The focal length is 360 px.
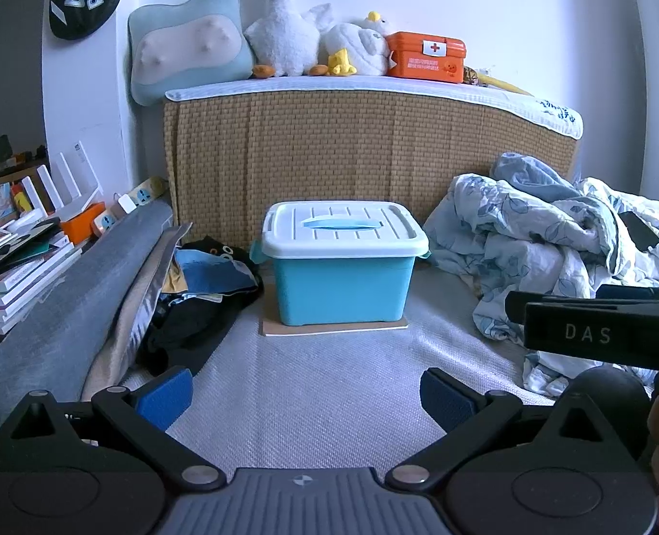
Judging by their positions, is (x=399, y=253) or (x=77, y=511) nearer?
(x=77, y=511)

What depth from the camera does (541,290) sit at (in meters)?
0.524

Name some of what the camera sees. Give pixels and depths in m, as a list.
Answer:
- grey cushion (65, 322): 0.335 m
- orange first-aid case (427, 55): 0.747 m
- closed white lid (343, 239): 0.542 m

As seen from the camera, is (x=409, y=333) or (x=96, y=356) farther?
(x=409, y=333)

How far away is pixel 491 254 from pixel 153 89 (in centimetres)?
82.8

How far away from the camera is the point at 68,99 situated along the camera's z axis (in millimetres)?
653

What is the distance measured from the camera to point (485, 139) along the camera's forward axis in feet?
2.667

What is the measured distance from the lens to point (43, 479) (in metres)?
0.041

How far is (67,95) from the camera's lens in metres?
0.649

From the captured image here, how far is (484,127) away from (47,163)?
1.109m

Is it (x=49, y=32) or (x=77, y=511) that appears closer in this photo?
(x=77, y=511)

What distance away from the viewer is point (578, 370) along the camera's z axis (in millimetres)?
411

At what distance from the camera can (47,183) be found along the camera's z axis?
0.688 meters

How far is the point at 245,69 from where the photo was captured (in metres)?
0.740

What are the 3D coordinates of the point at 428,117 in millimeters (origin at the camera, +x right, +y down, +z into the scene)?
(235, -355, 779)

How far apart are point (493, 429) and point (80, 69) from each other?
100.6 centimetres

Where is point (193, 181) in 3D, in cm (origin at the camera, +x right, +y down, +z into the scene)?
(-30.6, -19.9, 76.6)

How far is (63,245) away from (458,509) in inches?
29.84
